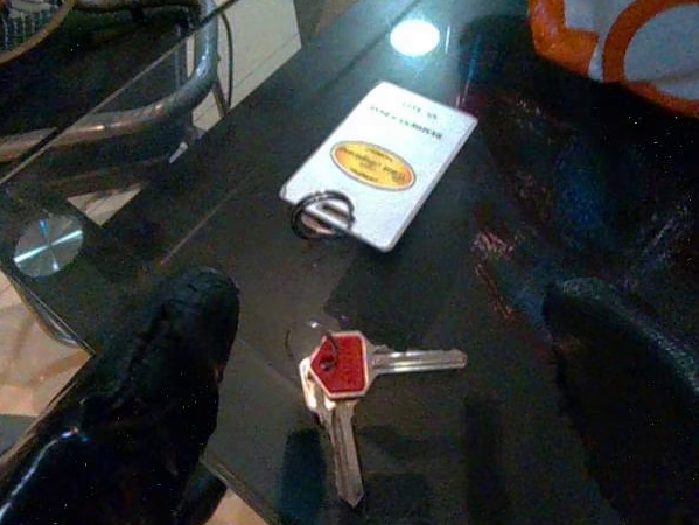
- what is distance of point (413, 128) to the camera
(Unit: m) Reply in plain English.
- From the viewpoint of this photo, point (413, 128) is 0.201 m away.
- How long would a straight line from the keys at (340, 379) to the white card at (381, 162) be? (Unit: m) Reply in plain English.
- Measured in 3D, the distance from the keys at (340, 379) to the white card at (381, 162) is 0.089 m.
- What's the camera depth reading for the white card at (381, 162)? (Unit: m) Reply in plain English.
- The estimated depth of the white card at (381, 162) from the camera is 0.190 m.
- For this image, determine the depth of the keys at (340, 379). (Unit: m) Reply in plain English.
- The distance from the camera to the keys at (340, 379) comes out to 0.150 m.
